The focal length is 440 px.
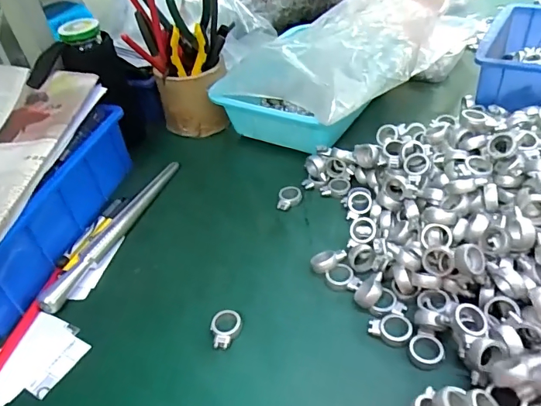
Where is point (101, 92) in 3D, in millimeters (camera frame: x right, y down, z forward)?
(-198, -129, 519)

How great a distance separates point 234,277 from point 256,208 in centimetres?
10.2

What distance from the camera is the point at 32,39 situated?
0.510m

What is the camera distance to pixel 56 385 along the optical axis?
0.370 meters

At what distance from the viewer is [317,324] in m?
0.386

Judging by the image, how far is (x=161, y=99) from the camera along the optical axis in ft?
2.023

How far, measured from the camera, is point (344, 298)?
400 millimetres

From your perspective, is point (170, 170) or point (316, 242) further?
point (170, 170)

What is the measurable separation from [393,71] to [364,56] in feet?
0.136

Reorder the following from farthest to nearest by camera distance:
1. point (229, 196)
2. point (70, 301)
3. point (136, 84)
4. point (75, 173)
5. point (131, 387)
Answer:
point (136, 84) > point (229, 196) > point (75, 173) > point (70, 301) > point (131, 387)

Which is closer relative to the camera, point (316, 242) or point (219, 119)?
point (316, 242)

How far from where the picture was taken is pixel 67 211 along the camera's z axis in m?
0.469

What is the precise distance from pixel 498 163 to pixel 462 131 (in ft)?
0.157

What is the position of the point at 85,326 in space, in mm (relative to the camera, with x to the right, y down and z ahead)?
(-171, 115, 411)

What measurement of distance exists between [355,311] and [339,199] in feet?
0.494

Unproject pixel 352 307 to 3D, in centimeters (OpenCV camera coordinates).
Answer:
(7.2, 9.2, 39.1)

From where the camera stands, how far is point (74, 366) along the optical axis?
0.380 meters

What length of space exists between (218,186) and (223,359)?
0.784 feet

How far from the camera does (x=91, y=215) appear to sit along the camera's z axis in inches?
20.00

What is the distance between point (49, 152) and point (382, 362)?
361 mm

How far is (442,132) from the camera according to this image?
45.8cm

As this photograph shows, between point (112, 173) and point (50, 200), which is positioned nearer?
point (50, 200)

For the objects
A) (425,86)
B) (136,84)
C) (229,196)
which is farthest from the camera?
(425,86)
